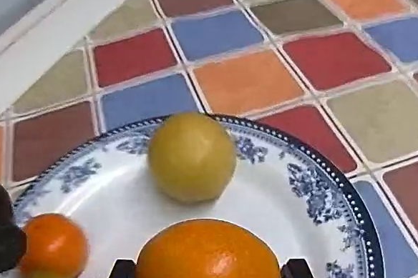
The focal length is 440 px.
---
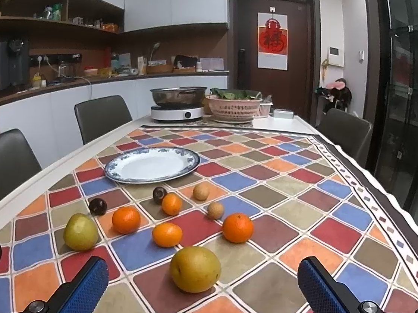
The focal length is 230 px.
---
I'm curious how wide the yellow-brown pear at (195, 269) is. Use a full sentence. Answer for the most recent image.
The width across the yellow-brown pear at (195, 269) works out to 2.0 inches.
